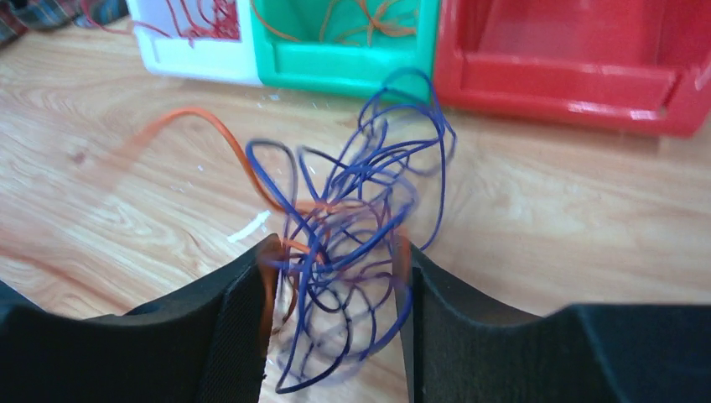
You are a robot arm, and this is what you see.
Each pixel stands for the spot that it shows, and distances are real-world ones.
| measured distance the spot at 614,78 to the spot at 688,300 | 4.0 in |
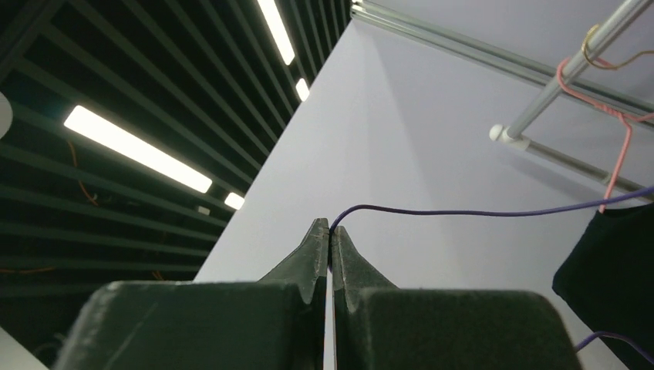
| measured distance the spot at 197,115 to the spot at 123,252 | 39.5 in |
